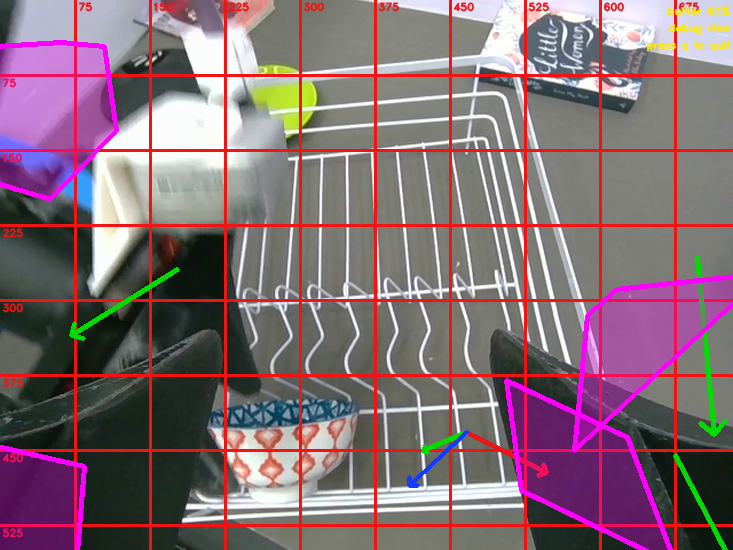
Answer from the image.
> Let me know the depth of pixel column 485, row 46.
approx. 59.0cm
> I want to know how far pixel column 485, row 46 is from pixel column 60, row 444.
approx. 65.2cm
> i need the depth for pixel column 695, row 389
approx. 38.9cm
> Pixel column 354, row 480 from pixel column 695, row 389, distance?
approx. 30.8cm
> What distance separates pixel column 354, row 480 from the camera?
approx. 37.7cm
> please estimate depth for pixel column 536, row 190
approx. 50.2cm
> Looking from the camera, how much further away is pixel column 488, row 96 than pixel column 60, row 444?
approx. 50.8cm
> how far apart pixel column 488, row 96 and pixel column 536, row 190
approx. 15.9cm
